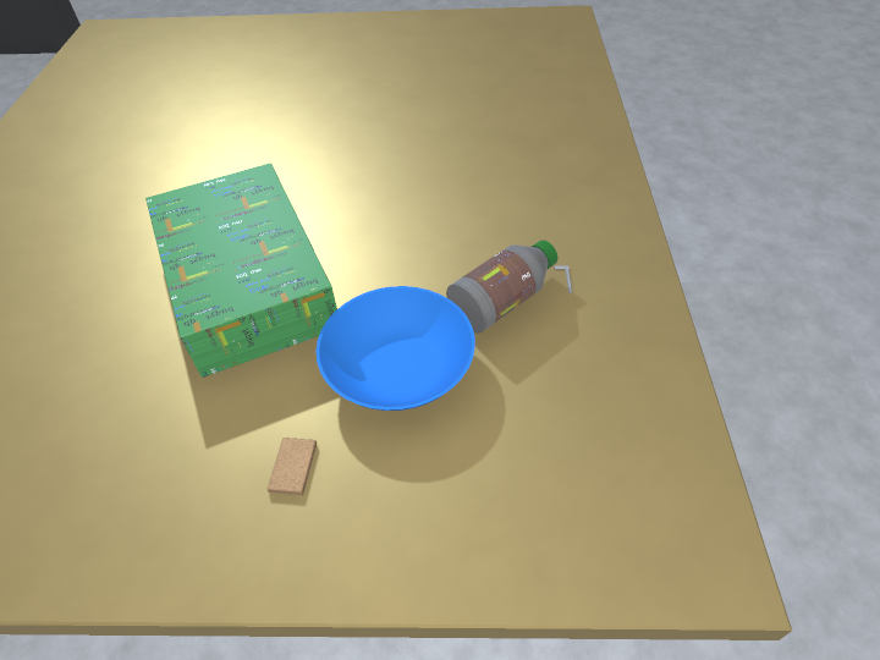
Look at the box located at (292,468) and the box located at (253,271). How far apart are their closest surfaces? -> about 10 centimetres
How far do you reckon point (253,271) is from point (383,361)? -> about 16 centimetres
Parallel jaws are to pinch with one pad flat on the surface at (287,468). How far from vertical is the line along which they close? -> about 0°
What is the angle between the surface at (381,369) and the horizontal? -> about 0°
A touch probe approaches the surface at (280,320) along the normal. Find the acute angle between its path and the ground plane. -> about 0°
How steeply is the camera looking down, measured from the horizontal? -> about 50°
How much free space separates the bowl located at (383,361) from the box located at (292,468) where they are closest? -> about 5 centimetres
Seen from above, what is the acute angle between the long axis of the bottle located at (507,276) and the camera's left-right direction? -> about 41°
